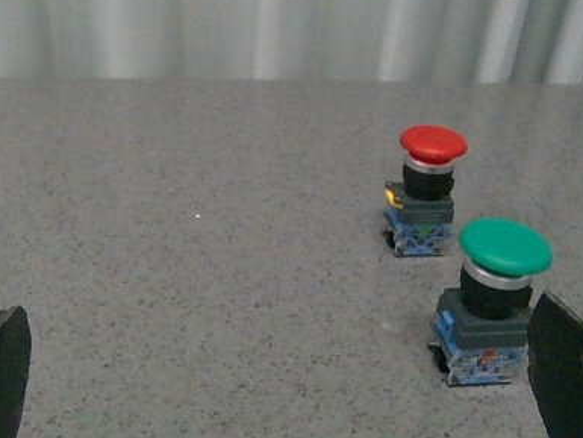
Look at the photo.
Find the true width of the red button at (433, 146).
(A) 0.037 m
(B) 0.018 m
(A)
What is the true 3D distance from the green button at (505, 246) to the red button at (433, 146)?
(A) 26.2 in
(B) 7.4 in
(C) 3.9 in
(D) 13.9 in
(C)
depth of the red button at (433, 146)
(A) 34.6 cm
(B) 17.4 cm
(A)
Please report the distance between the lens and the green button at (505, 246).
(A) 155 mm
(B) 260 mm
(B)
